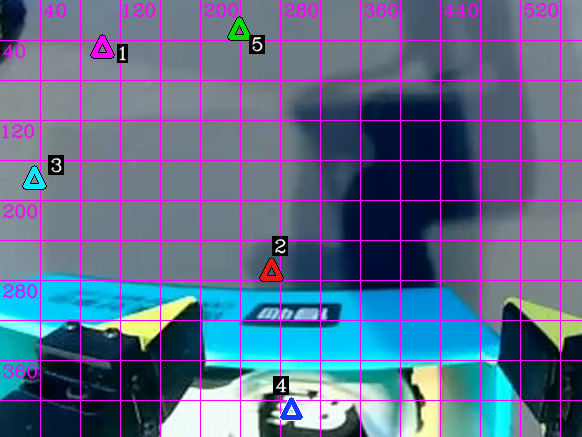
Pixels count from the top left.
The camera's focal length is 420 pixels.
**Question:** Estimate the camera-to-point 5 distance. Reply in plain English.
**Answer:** Point 5 lies at roughly 328 millimetres from the camera.

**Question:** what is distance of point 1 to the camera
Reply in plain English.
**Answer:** In camera coordinates, point 1 has a depth of 351 millimetres.

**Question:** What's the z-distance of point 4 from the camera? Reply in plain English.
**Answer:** Measured from the camera, point 4 is 279 millimetres away.

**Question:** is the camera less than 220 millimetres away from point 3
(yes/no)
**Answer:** No

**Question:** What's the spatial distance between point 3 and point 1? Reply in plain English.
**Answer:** The Euclidean distance from point 3 to point 1 measures 146 millimetres.

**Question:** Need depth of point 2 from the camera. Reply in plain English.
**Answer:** The estimated depth of point 2 from the camera is 330 millimetres.

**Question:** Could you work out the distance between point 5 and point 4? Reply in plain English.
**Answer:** A straight line from point 5 to point 4 would be 300 millimetres long.

